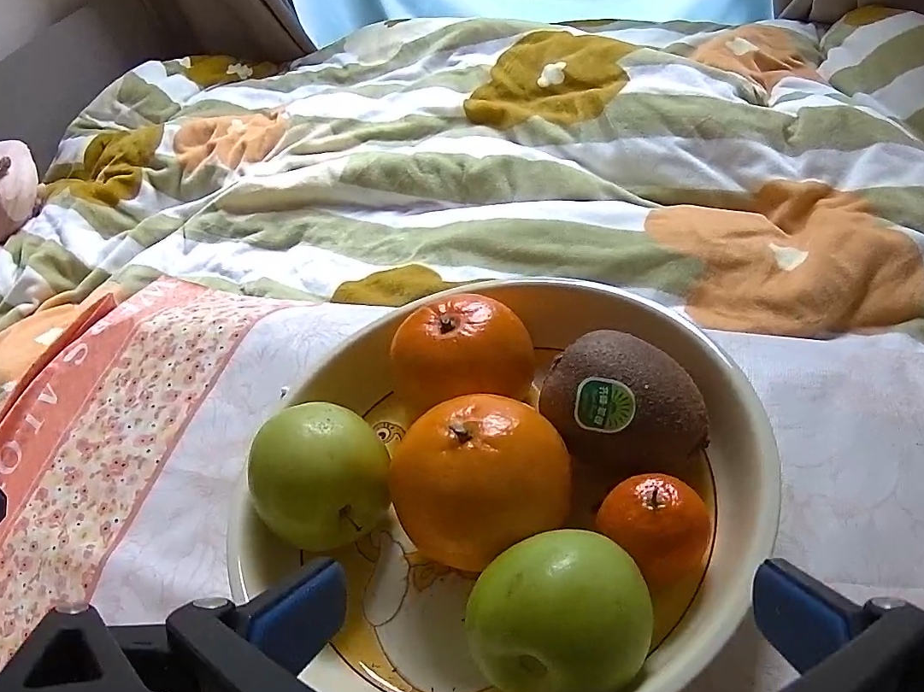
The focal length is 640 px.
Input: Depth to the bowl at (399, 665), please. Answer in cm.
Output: Roughly 20.4 cm
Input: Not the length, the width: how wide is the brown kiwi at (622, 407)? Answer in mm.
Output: Roughly 49 mm
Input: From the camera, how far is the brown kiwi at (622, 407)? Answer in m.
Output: Roughly 0.211 m
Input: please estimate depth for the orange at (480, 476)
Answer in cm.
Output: Roughly 19.2 cm
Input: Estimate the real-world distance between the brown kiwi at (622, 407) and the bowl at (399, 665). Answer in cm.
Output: Roughly 11.7 cm
